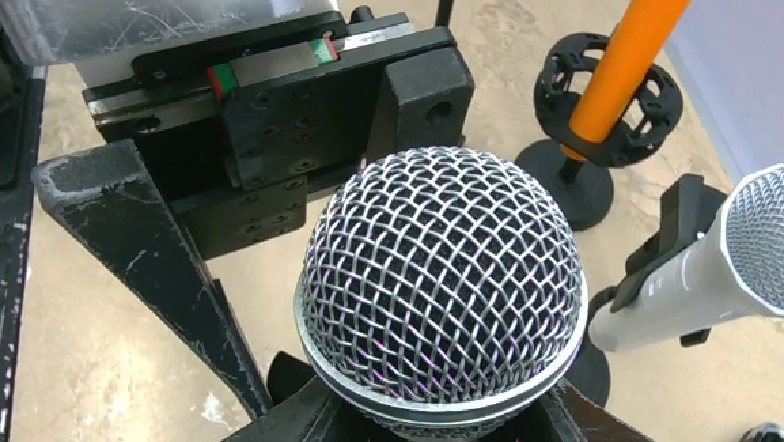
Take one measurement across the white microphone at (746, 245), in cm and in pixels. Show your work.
True size ≈ 4.0 cm
Opposite edges: (732, 193), (767, 316)
Size in the image = √((767 - 732)² + (316 - 193)²) = 128 px
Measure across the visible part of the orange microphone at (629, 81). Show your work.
True size ≈ 9.7 cm
Opposite edges: (571, 35), (677, 118)
Size in the image = √((677 - 571)² + (118 - 35)²) = 135 px
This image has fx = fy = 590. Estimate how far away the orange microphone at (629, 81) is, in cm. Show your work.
Depth = focal length · true size / size in the image = 590 · 9.7 / 135 = 42.4 cm
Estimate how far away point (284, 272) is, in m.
0.52
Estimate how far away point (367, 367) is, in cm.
9.4
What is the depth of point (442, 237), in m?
0.09
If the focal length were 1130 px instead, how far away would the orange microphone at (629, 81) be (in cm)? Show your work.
Depth = focal length · true size / size in the image = 1130 · 9.7 / 135 = 81.2 cm
